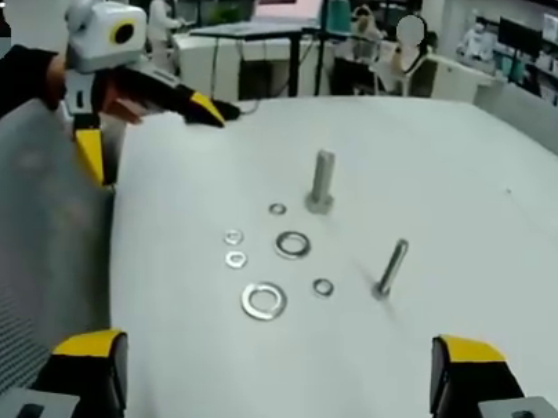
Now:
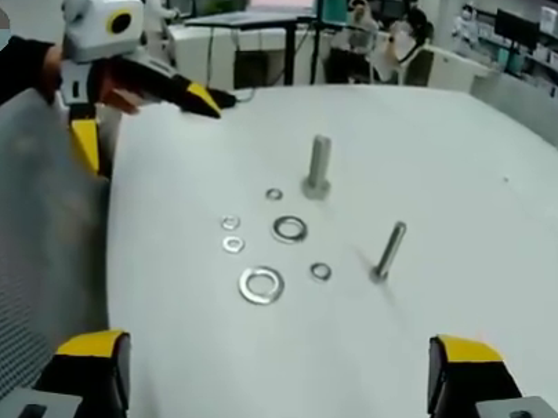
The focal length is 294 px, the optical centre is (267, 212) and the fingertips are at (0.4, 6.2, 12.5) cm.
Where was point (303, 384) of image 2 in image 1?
[304, 397]
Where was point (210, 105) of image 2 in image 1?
[214, 115]
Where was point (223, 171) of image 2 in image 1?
[226, 185]
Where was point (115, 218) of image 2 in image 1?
[118, 230]
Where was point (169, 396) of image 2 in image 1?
[169, 403]
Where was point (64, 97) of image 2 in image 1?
[68, 107]
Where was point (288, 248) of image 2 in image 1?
[291, 263]
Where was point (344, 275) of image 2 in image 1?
[346, 291]
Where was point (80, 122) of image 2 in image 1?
[85, 132]
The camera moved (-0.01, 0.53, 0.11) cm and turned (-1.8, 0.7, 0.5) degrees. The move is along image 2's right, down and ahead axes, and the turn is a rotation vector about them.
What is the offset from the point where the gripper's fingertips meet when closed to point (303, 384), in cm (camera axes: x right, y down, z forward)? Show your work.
Match in image 1: (304, 397)
Lens distortion: too large to triangulate
Depth by eye ≈ 16.8 cm
Right of the camera ≈ 2.3 cm
Down from the camera ≈ 11.3 cm
From the fingertips = (right, down, depth) - fingertips = (2.3, 11.3, 16.8) - (0.4, 6.2, 12.5) = (1.9, 5.1, 4.3) cm
Between the fingers? no
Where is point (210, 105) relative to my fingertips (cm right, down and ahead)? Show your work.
Match in image 1: (214, 115)
Lens distortion: small
With the camera's turn undone = (214, 115) rotated by (1.8, -0.7, -0.5) degrees = (209, 105)
Parallax in x = 209 - 210 = -1 px, too small to triangulate
Depth by eye ≈ 28.8 cm
Right of the camera ≈ -5.9 cm
Down from the camera ≈ -11.2 cm
From the fingertips = (right, down, depth) - fingertips = (-5.9, -11.2, 28.8) - (0.4, 6.2, 12.5) = (-6.3, -17.4, 16.3) cm
Between the fingers? no
